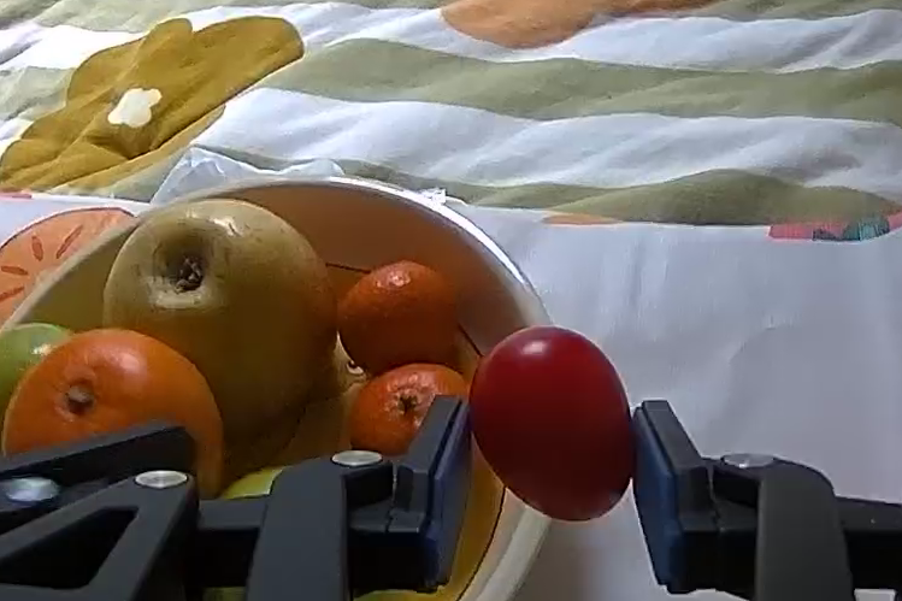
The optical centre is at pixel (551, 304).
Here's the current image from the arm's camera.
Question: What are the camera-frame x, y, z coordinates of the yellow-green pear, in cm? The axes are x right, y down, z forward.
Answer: [-8.9, 2.5, 23.6]

